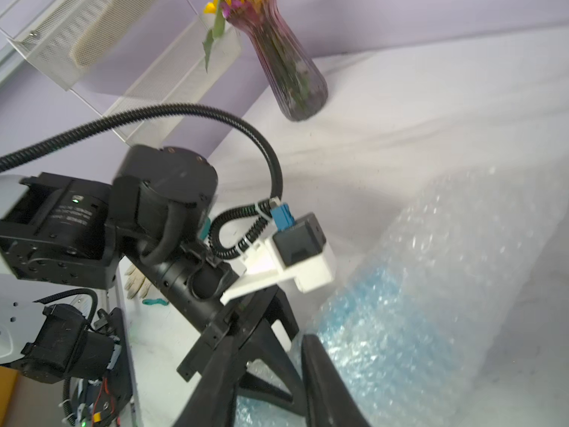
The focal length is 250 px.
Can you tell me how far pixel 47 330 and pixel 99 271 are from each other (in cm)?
26.9

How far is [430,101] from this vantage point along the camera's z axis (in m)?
0.38

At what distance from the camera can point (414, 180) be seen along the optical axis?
0.33 meters

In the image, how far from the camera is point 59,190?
7.86 inches

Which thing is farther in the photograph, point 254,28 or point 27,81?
point 27,81

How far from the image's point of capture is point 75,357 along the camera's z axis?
37.3cm

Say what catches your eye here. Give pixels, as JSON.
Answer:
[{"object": "wrap", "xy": [476, 239]}]

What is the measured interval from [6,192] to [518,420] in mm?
403

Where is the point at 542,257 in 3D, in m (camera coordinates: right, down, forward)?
(0.212, 0.034, 0.227)

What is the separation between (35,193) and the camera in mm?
195

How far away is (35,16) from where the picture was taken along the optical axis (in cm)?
42.1

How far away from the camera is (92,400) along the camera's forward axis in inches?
16.04

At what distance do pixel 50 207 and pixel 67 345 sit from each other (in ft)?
0.95

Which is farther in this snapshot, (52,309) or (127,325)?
(127,325)

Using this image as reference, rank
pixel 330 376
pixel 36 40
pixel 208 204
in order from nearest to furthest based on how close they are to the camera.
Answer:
pixel 330 376 < pixel 208 204 < pixel 36 40

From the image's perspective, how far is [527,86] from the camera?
31.7 centimetres

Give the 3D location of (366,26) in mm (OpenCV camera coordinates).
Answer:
(171, -370, 541)

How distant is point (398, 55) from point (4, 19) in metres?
0.71
